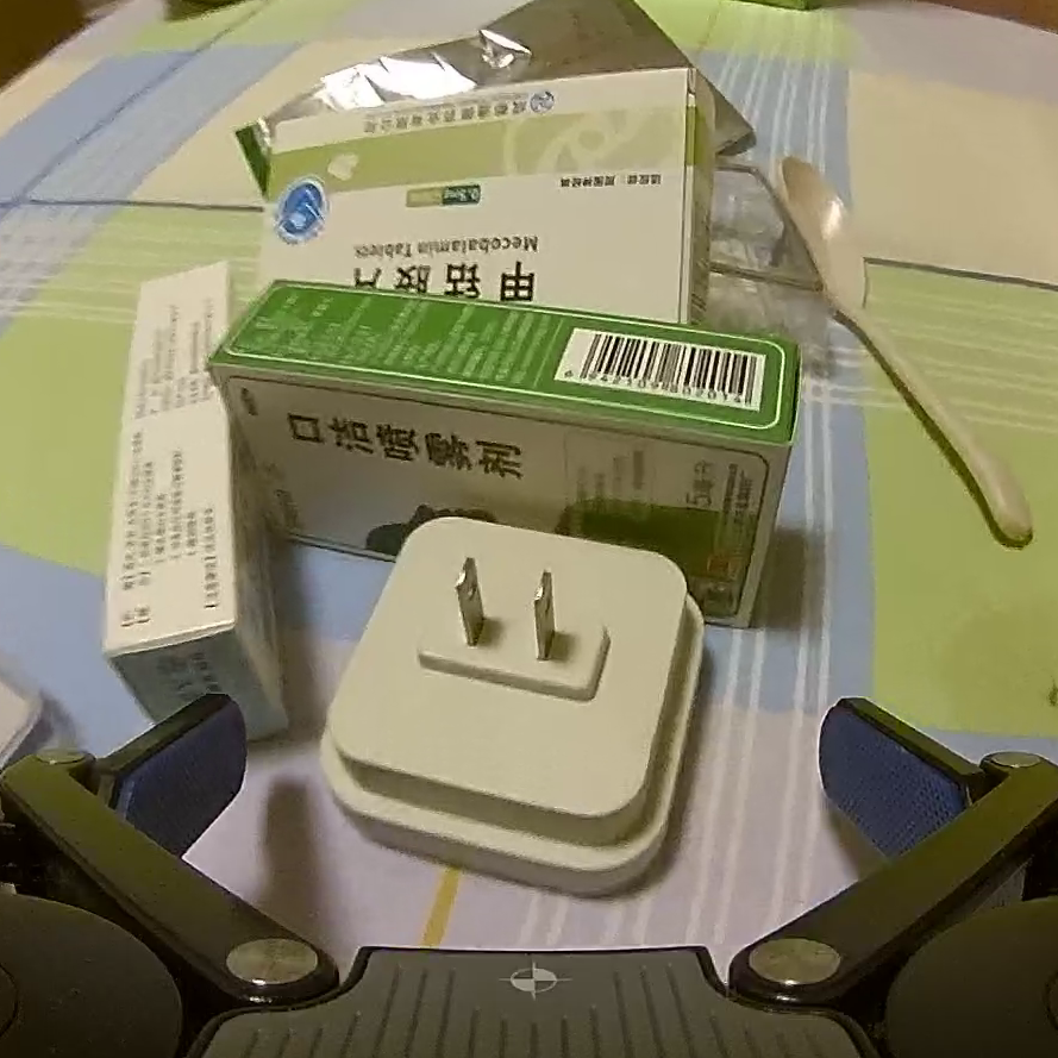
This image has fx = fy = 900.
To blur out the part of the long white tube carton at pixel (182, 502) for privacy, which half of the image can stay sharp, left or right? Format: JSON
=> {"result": "right"}
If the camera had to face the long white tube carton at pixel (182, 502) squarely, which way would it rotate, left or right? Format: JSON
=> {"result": "left"}
